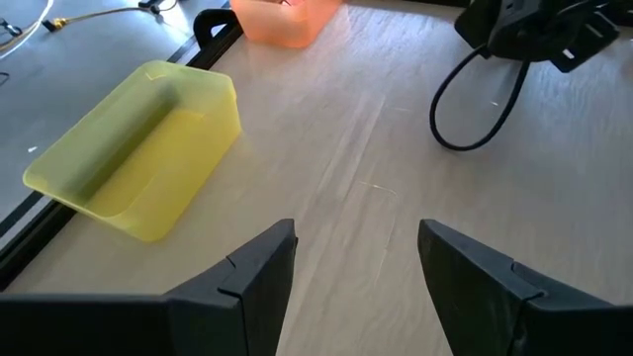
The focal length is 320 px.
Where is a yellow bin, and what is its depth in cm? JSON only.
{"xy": [126, 168], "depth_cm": 36.4}
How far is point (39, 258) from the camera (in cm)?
31.1
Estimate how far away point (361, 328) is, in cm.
25.0
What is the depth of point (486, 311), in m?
0.067
